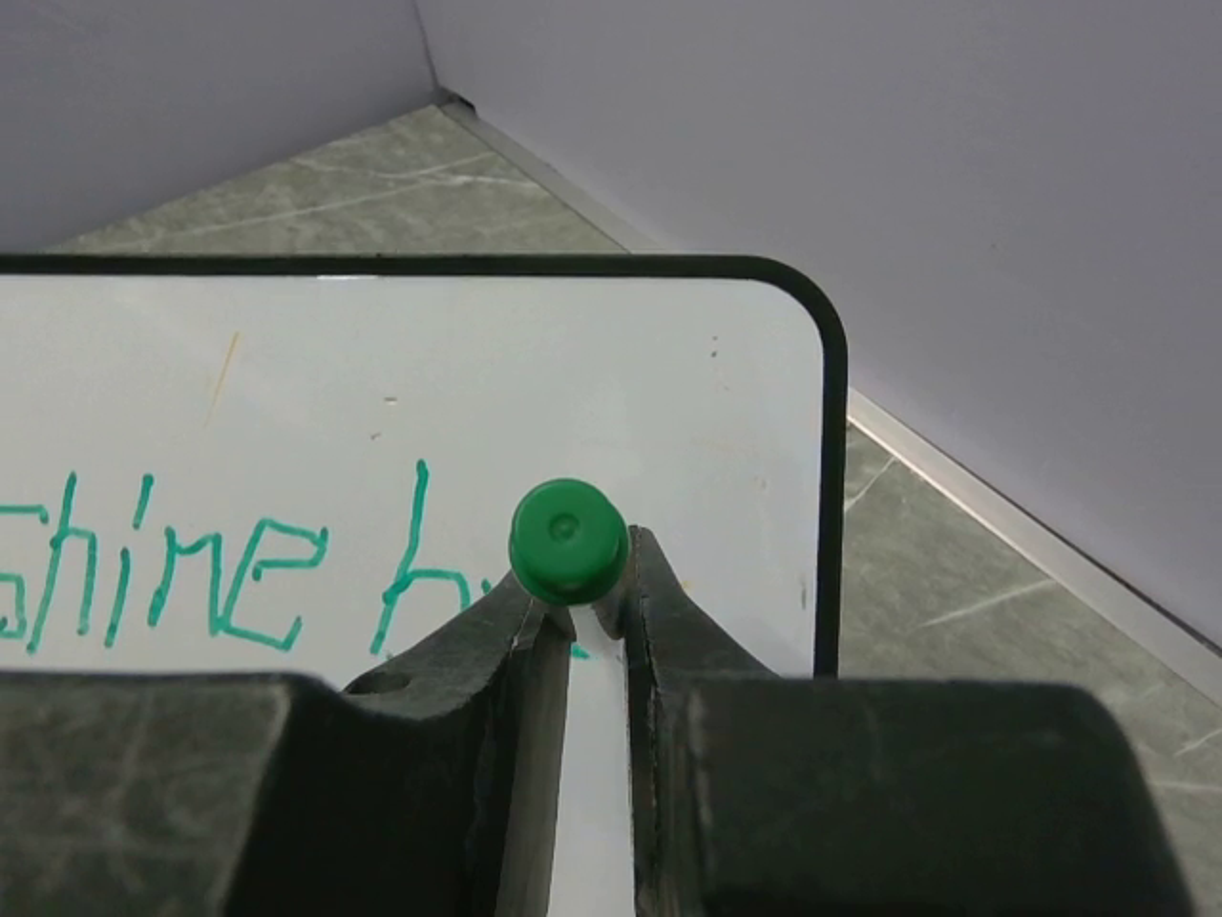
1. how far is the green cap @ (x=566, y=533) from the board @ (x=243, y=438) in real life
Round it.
about 14 centimetres
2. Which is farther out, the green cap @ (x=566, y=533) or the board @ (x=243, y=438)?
the board
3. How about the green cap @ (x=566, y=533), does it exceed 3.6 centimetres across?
no
